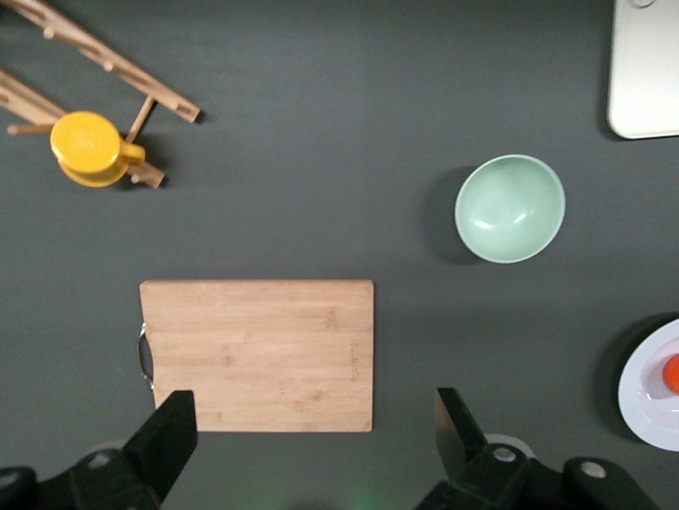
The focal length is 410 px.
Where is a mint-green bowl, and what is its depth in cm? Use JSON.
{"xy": [510, 206], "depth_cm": 55.2}
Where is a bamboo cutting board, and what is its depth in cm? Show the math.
Location: (272, 355)
Endpoints: (152, 355), (372, 355)
Size in pixels = 372 − 152 = 220 px
True size ≈ 32.6 cm
Distance from the camera = focal length × true size ÷ size in pixels = 410 × 32.6 ÷ 220 = 60.8 cm
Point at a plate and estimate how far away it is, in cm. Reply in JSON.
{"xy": [649, 408], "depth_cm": 60.9}
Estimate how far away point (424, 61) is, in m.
0.521
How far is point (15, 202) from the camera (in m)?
0.568
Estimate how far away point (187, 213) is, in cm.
56.9
